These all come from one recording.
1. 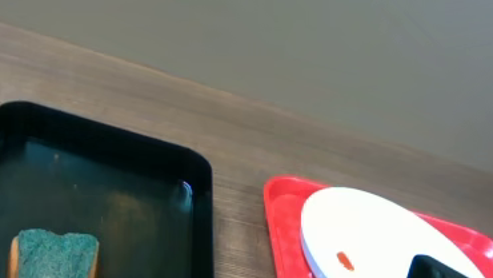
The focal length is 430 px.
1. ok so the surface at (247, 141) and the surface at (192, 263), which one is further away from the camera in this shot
the surface at (247, 141)
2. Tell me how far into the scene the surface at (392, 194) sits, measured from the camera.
554 millimetres
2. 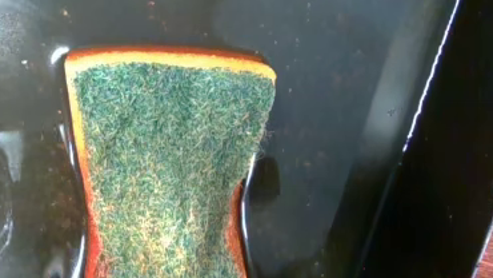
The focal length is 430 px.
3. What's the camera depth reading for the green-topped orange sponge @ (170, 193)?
116 millimetres
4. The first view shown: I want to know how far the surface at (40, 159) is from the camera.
351 millimetres
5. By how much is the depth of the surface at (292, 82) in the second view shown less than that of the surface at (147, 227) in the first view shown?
196 millimetres
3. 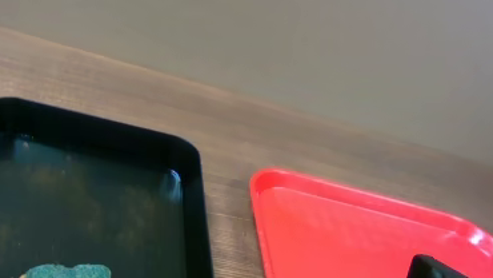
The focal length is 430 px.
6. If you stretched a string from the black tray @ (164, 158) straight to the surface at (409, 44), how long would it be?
417 millimetres
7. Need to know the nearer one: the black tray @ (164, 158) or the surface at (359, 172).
the black tray @ (164, 158)
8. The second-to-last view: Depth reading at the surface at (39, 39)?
117 millimetres
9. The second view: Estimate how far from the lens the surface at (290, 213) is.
150 millimetres
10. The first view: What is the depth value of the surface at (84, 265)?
252 millimetres
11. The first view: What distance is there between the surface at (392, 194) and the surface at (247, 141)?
190 millimetres
